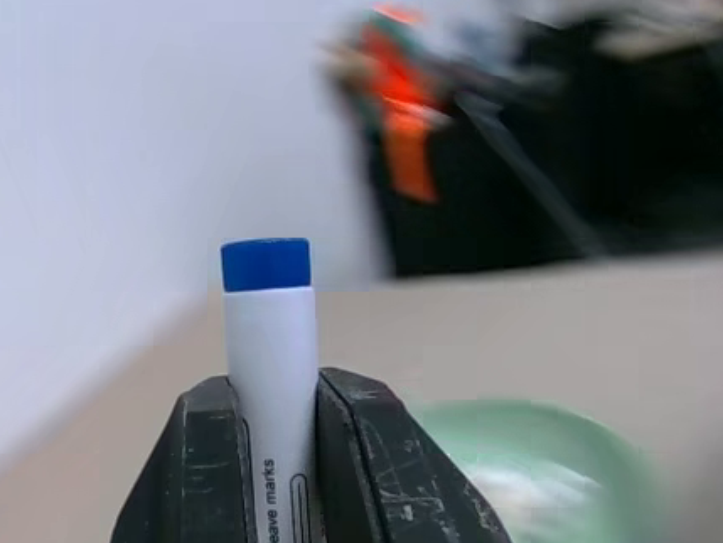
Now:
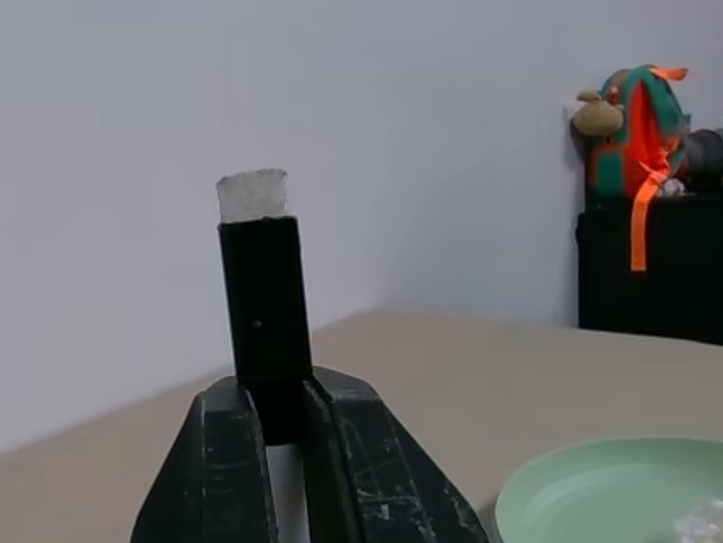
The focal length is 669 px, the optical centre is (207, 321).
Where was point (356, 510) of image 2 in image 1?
on the gripper
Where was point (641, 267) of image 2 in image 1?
[432, 200]
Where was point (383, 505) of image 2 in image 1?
on the gripper
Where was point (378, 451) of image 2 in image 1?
on the gripper
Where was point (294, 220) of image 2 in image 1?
moved
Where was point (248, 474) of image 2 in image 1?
on the gripper
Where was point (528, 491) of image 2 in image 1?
hidden
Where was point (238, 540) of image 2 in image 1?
on the gripper
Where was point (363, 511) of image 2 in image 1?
on the gripper
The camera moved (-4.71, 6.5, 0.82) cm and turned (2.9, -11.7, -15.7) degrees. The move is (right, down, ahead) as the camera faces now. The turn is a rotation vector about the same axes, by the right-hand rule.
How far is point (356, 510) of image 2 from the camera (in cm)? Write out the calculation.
Match in image 1: it moves with the camera, so can't triangulate
Estimated depth: about 6.5 cm
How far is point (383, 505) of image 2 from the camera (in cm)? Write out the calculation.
Match in image 1: it moves with the camera, so can't triangulate
Estimated depth: about 6.5 cm
